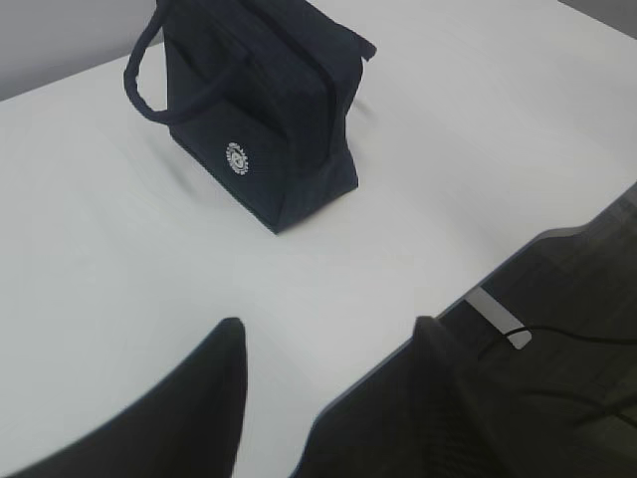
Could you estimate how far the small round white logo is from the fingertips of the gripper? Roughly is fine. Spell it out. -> sixteen inches
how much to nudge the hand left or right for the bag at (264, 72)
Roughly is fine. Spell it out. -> left: two inches
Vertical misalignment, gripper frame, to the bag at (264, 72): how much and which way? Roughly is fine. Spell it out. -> up: two inches
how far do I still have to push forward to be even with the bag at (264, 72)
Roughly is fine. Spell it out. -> thirteen inches
